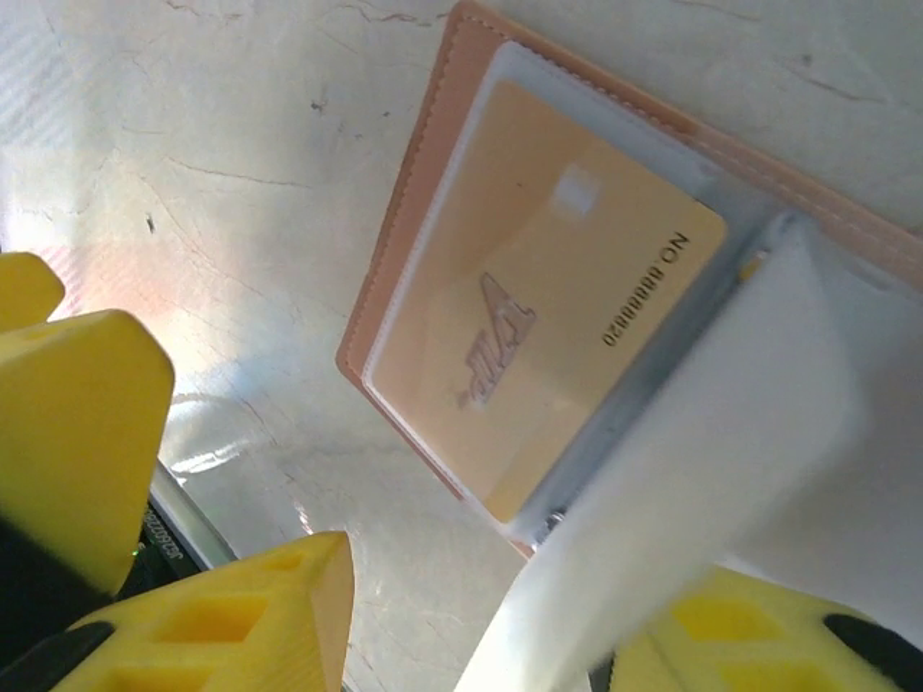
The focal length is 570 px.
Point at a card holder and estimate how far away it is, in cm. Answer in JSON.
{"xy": [571, 229], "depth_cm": 11.0}
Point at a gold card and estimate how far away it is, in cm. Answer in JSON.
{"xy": [555, 253], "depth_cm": 11.3}
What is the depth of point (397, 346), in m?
0.15
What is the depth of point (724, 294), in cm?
10.2
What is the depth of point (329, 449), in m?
0.19
